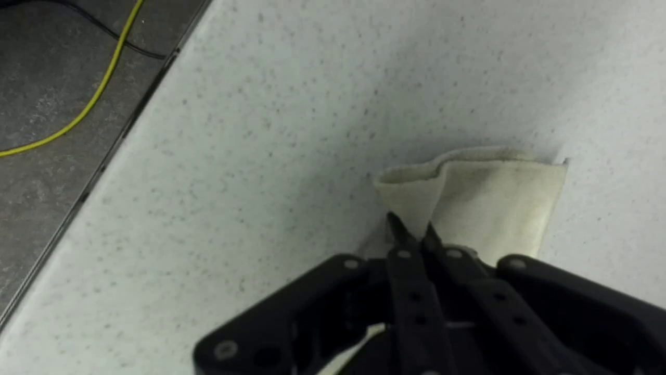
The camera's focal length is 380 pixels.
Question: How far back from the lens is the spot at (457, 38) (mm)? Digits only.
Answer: 196

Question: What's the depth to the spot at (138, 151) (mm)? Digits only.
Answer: 152

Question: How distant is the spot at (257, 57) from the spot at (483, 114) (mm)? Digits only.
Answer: 128

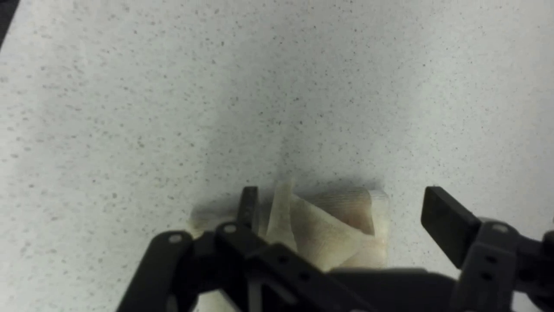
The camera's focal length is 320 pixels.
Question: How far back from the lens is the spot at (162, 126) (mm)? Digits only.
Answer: 189

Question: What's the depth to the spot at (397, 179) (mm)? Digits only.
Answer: 283

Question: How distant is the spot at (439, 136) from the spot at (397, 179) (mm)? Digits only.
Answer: 66

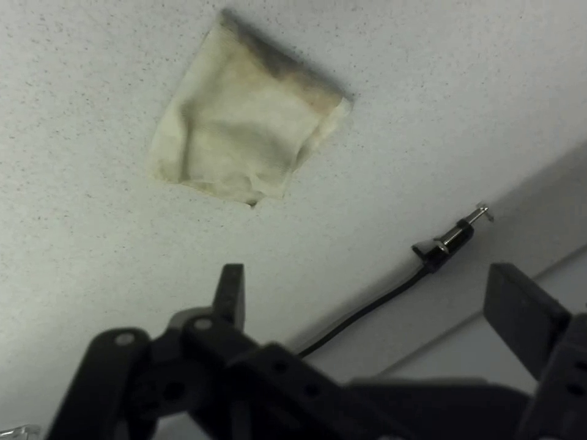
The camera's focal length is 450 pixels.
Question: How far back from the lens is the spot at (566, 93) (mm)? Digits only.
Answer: 553

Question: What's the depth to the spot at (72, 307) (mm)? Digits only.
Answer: 508

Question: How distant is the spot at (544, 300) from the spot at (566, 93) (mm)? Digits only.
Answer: 525

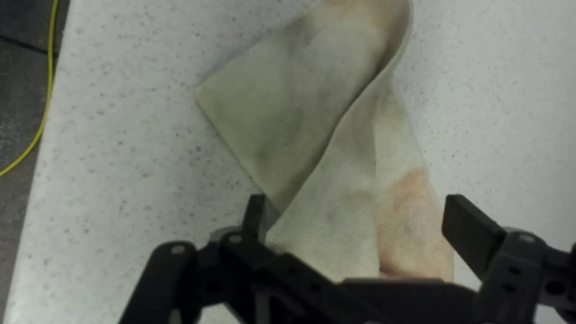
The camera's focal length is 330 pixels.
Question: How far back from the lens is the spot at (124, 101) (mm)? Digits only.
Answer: 163

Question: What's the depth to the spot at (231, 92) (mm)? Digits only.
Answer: 187

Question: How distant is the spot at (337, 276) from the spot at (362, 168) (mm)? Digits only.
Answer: 73

